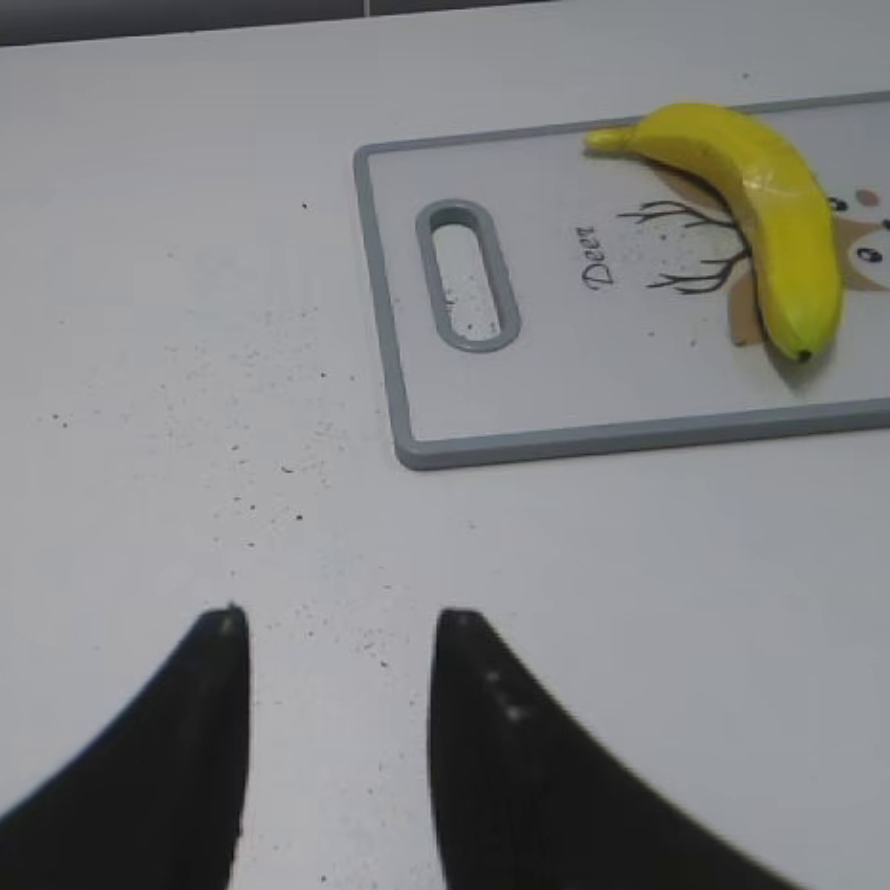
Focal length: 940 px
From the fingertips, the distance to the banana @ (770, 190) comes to 415 mm.
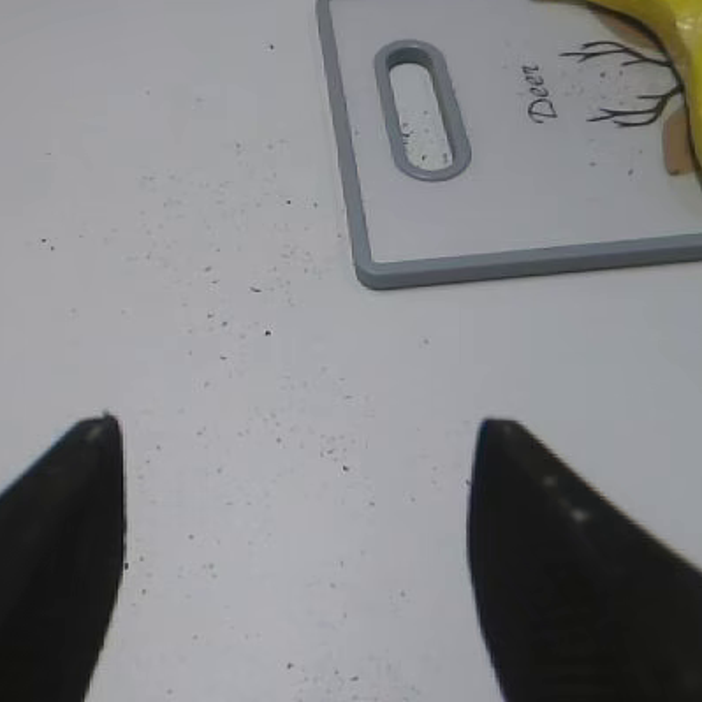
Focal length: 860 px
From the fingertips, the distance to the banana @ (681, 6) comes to 430 mm.
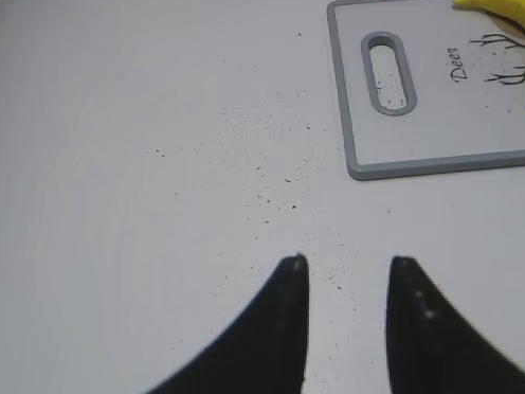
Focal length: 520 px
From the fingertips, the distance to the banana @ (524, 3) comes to 435 mm.
